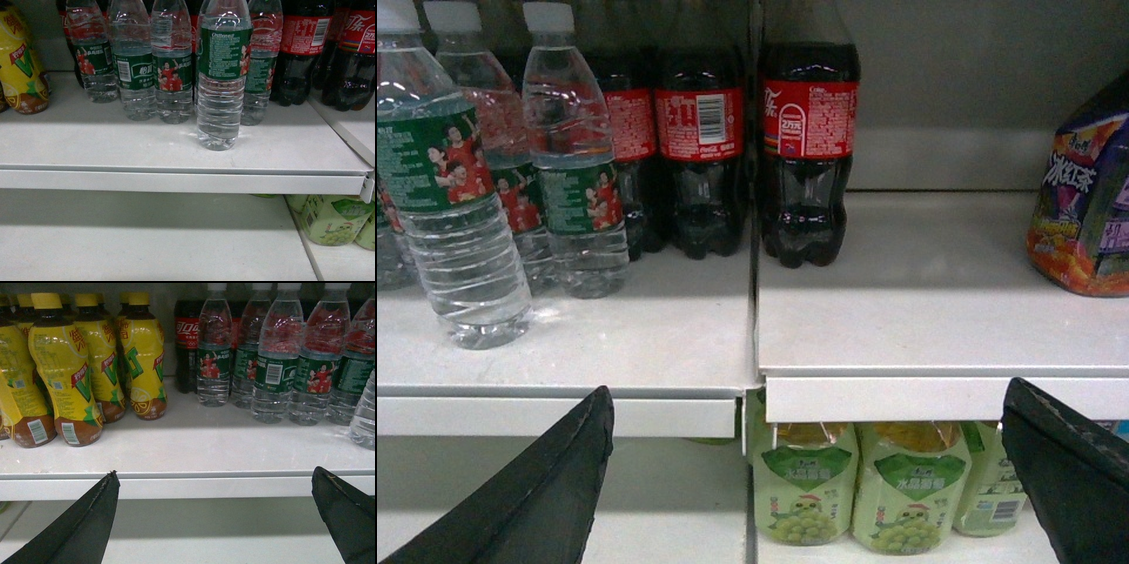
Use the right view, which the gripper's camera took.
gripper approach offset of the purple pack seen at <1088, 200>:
0.279m.
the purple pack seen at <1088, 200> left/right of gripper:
Right.
